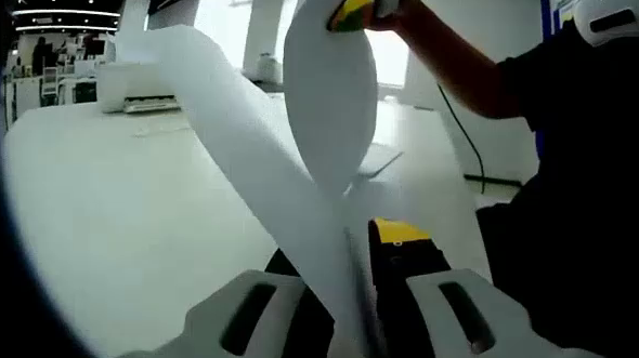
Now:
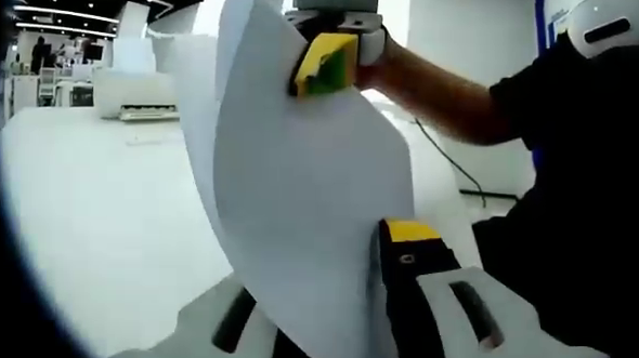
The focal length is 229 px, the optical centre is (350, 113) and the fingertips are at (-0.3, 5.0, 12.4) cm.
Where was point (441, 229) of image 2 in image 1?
[444, 216]
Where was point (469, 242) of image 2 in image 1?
[471, 232]
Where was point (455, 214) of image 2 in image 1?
[458, 201]
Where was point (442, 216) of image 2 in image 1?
[445, 203]
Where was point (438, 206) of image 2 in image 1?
[441, 192]
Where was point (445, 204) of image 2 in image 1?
[448, 191]
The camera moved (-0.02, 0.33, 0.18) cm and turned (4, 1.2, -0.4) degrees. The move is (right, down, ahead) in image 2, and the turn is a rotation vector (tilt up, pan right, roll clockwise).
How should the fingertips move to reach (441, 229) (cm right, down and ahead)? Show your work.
Match in image 1: (444, 216)
Lens distortion: too large to triangulate
Depth by eye ≈ 22.3 cm
Right of the camera ≈ 10.4 cm
Down from the camera ≈ 13.3 cm
Offset = (right, down, depth) - fingertips = (10.4, 13.3, 22.3) - (-0.3, 5.0, 12.4) = (10.7, 8.3, 9.9) cm
Between the fingers? no
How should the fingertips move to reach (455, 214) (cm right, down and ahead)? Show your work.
Match in image 1: (458, 201)
Lens distortion: too large to triangulate
Depth by eye ≈ 26.0 cm
Right of the camera ≈ 14.0 cm
Down from the camera ≈ 13.4 cm
Offset = (right, down, depth) - fingertips = (14.0, 13.4, 26.0) - (-0.3, 5.0, 12.4) = (14.3, 8.4, 13.6) cm
Between the fingers? no
